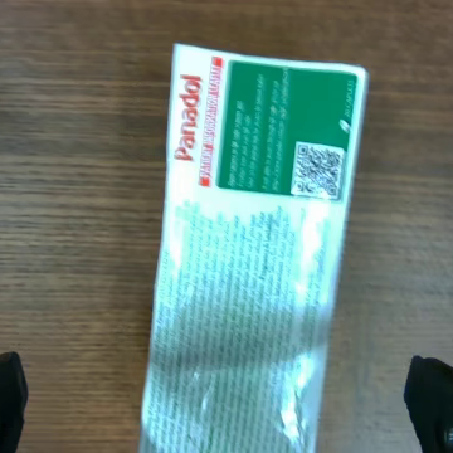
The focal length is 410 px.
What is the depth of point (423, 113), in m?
0.139
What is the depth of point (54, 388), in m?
0.138
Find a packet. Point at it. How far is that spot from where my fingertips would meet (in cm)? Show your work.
Where the fingertips would meet: pixel (225, 374), depth ≈ 9.5 cm
Packet: pixel (262, 145), depth ≈ 10.9 cm
Ahead = object depth - fingertip depth = 10.9 - 9.5 = 1.4 cm
Right of the fingertips ≈ 1.0 cm
Down from the fingertips ≈ -5.6 cm
Total distance = √(ahead² + right² + down²) = √(1.4² + 1.0² + (-5.6)²) = 5.9 cm
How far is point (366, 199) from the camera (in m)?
0.140
